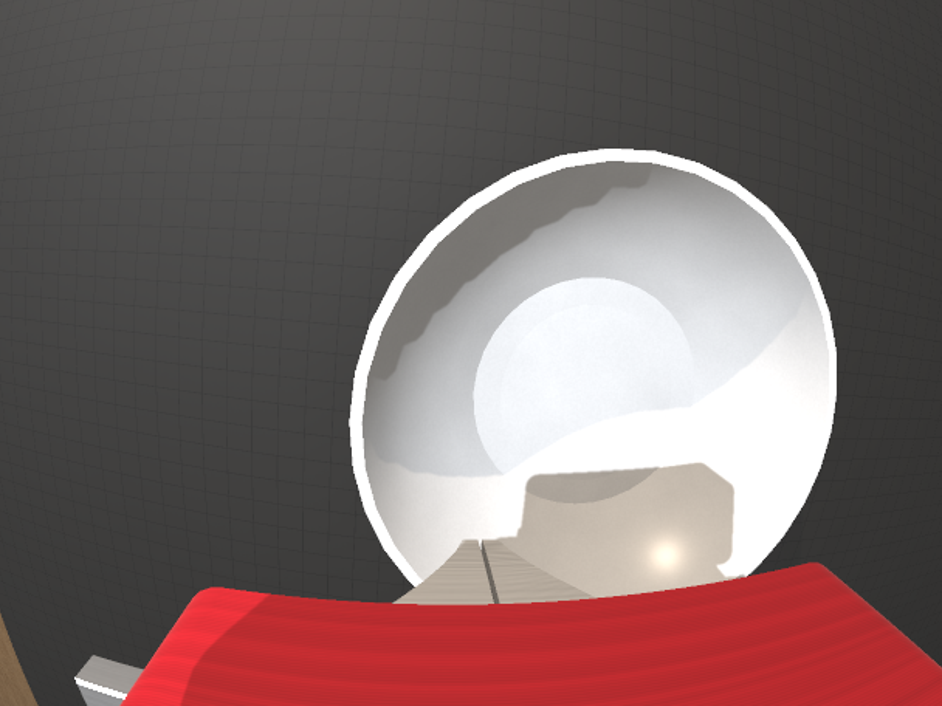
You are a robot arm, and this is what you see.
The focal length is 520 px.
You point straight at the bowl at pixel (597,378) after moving 4.3cm to the right and 2.0cm up.
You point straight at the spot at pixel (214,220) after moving 8.0cm to the left and 7.1cm up.
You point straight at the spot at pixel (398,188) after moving 1.9cm to the left and 7.9cm up.
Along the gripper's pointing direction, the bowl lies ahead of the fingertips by 6.5cm.
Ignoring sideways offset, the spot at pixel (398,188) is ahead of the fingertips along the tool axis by 6.9cm.
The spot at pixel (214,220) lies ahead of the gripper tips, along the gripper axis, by 6.9cm.
